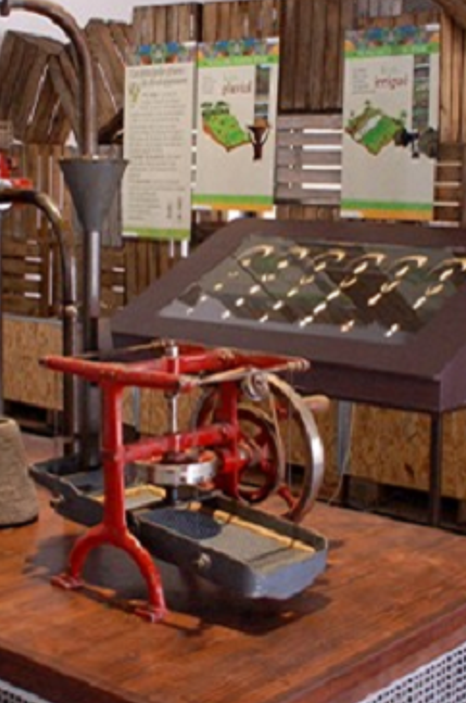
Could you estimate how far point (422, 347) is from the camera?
391 centimetres

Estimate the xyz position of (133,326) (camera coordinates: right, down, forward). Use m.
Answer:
(-0.39, -0.10, 4.71)

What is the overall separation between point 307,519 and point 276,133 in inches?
129

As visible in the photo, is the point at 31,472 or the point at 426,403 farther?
the point at 426,403

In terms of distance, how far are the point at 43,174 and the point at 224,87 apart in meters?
1.42

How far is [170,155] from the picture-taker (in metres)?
5.69

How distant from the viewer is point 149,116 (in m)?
5.77

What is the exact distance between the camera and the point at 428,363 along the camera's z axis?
12.5 feet

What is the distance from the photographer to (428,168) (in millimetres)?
4913

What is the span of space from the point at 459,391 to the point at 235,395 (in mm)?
1951

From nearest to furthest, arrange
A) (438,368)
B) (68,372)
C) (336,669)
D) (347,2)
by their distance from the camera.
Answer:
(336,669) → (68,372) → (438,368) → (347,2)

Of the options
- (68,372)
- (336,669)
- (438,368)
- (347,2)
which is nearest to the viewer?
(336,669)

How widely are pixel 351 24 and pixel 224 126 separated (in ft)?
2.54

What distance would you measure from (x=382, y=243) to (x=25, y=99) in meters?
2.64

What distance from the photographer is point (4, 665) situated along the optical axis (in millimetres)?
1703

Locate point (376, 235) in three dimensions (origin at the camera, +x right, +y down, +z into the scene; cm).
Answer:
(57, -46, 476)

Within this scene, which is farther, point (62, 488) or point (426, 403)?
point (426, 403)

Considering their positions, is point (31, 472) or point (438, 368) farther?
point (438, 368)

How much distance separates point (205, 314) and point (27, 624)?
9.68 ft

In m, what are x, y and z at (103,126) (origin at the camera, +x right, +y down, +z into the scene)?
(-0.67, -1.17, 6.15)

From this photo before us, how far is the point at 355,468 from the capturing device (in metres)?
5.24

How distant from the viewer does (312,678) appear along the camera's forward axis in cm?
162

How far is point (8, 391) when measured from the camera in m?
6.63
